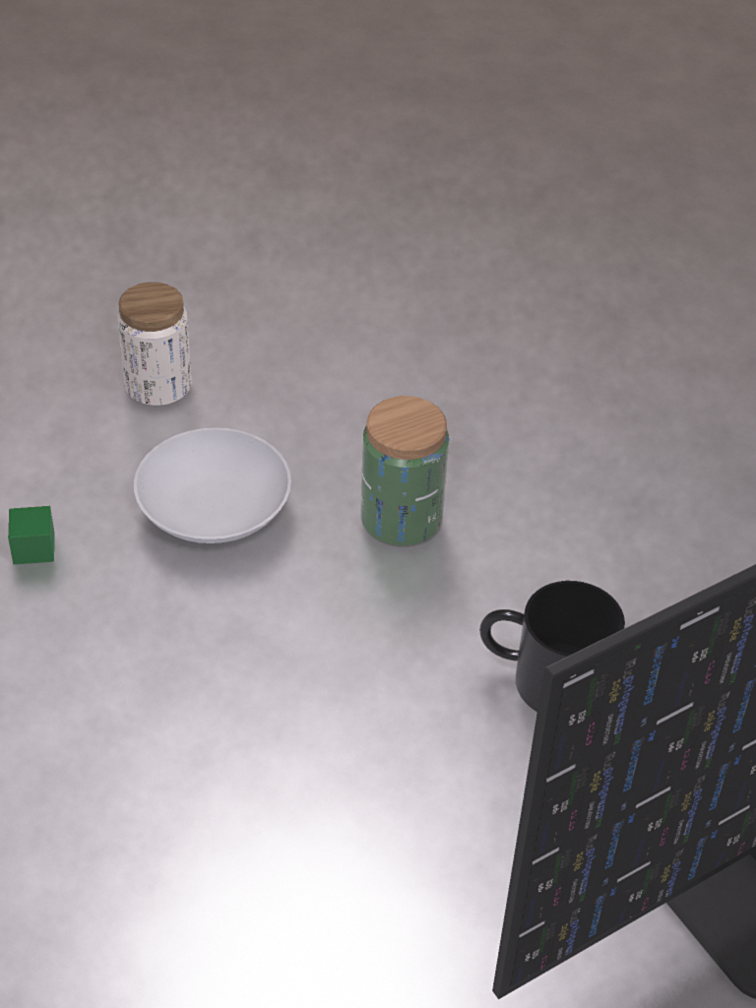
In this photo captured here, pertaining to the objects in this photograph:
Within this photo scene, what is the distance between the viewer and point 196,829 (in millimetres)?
1355

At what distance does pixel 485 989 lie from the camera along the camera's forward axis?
49.74 inches

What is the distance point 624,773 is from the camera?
3.430ft

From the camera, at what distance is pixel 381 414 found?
1516mm

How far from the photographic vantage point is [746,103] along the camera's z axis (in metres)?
2.13

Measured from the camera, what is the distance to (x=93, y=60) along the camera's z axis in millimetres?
2161

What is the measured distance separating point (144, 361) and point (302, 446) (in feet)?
0.59

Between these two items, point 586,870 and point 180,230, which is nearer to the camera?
point 586,870

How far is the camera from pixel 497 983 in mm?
1167

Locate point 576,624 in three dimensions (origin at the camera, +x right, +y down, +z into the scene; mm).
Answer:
(176, 107, 1475)

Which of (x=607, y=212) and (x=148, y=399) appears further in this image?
(x=607, y=212)

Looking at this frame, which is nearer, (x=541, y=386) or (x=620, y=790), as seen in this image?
(x=620, y=790)

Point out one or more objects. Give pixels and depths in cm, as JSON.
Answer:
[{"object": "jar", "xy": [404, 471], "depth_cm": 150.1}, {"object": "bowl", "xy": [212, 484], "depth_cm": 162.4}]

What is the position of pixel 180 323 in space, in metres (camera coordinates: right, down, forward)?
(-0.196, -0.179, 1.648)

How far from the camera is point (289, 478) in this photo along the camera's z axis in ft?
5.21

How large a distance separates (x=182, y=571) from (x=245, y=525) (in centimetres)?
7.9

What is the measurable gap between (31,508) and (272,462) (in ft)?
0.77

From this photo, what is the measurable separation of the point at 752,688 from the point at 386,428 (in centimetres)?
52.7
